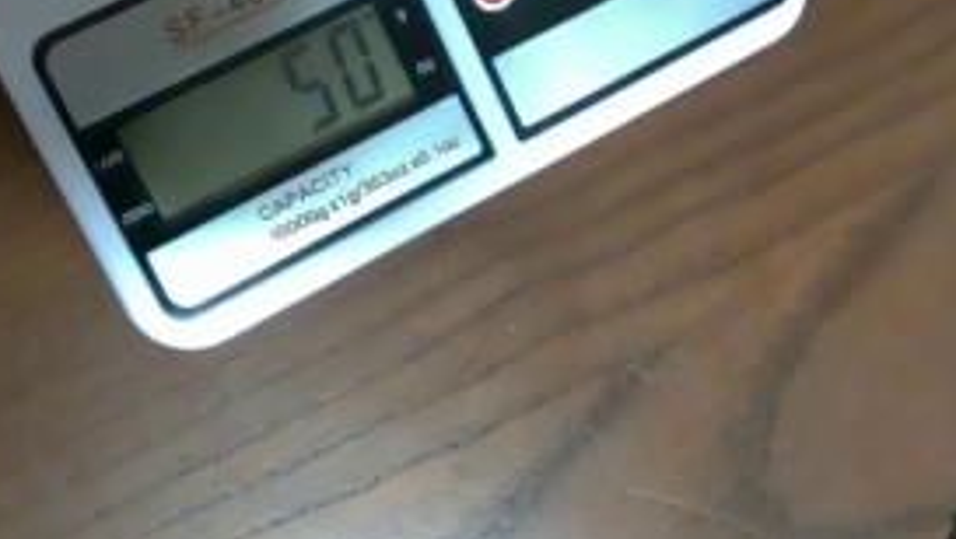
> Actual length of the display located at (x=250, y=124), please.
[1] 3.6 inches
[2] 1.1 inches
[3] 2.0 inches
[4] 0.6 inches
3
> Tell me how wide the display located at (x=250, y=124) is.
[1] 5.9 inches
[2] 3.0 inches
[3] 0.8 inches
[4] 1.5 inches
3
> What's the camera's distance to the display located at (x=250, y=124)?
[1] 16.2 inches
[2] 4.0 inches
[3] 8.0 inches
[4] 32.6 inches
3
